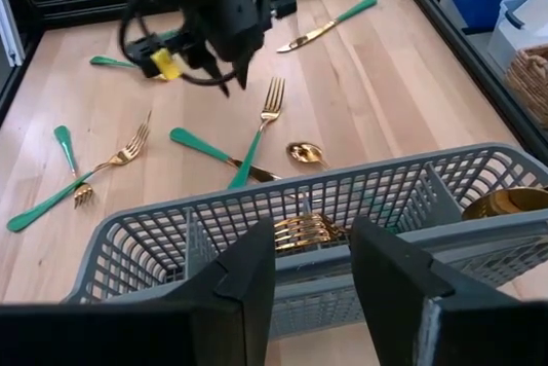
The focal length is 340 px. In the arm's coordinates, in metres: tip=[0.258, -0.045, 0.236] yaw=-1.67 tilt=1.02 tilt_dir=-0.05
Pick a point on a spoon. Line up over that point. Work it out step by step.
Spoon: pixel (527, 196)
Spot straight below the gripper: (312, 294)
Error right in the picture ≈ 0.118 m
Error up in the picture ≈ 0.050 m
Picture right, in the arm's axes = (cos(yaw), sin(yaw)) = (cos(-1.67), sin(-1.67)) = (-0.099, -0.995)
Picture up, in the arm's axes = (-sin(yaw), cos(yaw)) = (0.995, -0.099)
Move = error right × picture right + error up × picture up = 0.118 × (-0.099, -0.995) + 0.050 × (0.995, -0.099) = (0.038, -0.122) m
Target = tip + move = (0.258, -0.045) + (0.038, -0.122) = (0.296, -0.167) m
Distance to move = √(0.038² + (-0.122)²) = 0.128 m
Lined up to begin with (within 0.02 m)? 0.128 ≥ 0.02, so no
